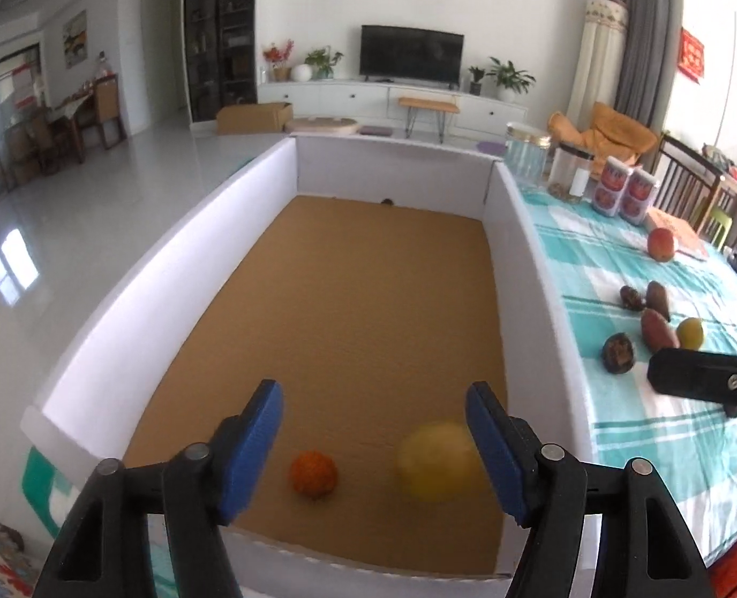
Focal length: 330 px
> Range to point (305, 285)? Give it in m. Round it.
0.33 m.
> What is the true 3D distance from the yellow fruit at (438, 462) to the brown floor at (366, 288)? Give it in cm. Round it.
Around 21 cm, point to point.
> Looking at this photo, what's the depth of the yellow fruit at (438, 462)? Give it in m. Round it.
I'd say 0.15 m.
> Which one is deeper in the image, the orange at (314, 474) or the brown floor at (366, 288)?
The brown floor is the more distant one.
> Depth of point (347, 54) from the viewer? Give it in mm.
The camera is 2301 mm from point (347, 54).
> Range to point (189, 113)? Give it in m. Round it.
Approximately 2.60 m.
